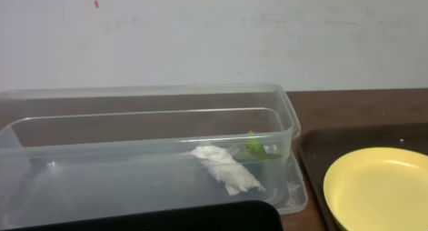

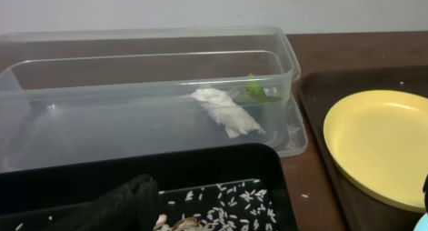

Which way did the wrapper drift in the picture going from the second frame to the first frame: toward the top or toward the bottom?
toward the bottom

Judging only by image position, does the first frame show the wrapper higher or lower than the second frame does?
lower

